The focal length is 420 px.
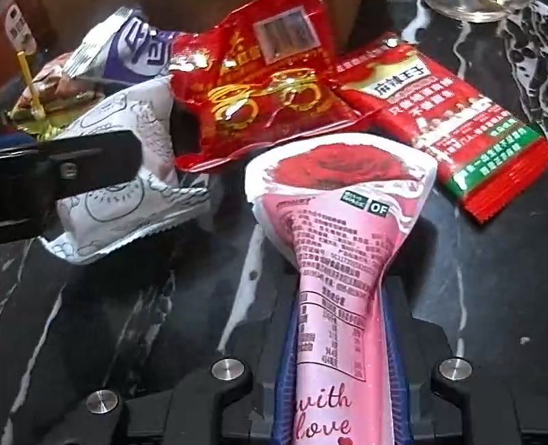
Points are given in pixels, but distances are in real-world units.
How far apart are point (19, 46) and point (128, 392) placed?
13.03 inches

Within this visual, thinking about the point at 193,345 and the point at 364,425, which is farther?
the point at 193,345

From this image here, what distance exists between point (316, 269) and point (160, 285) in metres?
0.090

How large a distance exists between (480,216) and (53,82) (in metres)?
0.249

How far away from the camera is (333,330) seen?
101mm

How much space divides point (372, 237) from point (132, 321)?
0.110 m

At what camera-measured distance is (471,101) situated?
0.596 feet

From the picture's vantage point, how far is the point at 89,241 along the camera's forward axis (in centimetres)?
16.6

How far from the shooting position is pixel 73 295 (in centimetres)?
18.8

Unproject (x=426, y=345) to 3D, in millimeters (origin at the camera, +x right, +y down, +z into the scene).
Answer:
(31, 27, 82)

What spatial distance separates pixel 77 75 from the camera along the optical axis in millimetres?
217

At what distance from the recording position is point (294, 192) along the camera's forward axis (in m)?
0.144

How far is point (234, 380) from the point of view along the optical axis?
76 millimetres

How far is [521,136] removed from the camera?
0.164 m

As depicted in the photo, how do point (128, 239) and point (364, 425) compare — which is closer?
point (364, 425)

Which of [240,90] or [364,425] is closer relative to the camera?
[364,425]

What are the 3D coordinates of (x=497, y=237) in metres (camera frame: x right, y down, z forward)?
(0.089, 0.008, 0.153)
